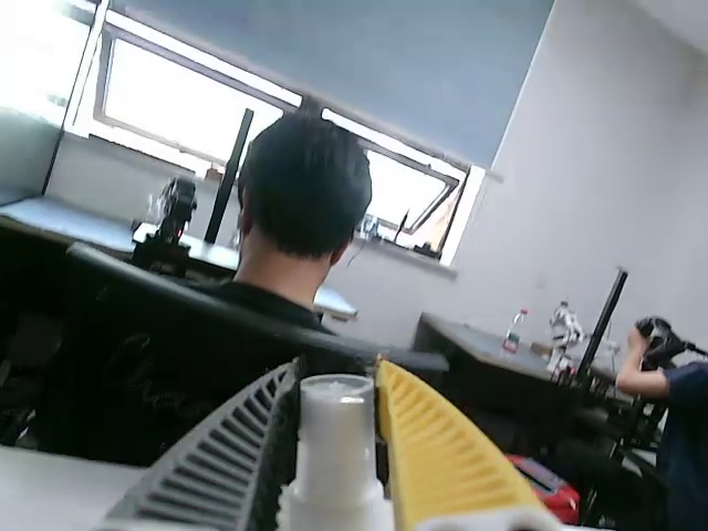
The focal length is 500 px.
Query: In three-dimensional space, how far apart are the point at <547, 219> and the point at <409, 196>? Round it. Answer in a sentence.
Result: The 3D distance between the point at <547, 219> and the point at <409, 196> comes to 2 ft.
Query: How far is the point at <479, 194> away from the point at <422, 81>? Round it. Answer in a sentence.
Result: The point at <422, 81> lies at a distance from the point at <479, 194> of about 2 ft.
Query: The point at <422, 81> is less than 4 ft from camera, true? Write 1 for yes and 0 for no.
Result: 0
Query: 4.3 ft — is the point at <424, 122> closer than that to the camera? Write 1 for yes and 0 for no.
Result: 0
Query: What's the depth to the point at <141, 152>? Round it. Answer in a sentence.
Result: The point at <141, 152> sits 6 ft from the camera.
